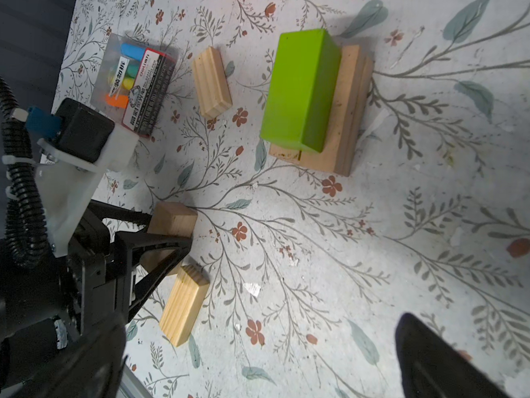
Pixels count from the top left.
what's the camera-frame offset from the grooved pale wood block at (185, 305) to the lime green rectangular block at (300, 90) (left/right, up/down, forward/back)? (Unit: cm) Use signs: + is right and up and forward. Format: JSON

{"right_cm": 8.9, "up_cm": 15.3, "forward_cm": -9.0}

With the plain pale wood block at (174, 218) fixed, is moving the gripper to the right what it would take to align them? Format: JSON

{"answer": false}

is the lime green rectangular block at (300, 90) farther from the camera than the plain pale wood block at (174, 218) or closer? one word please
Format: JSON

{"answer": "closer"}

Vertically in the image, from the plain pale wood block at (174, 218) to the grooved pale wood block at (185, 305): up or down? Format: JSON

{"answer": "down"}

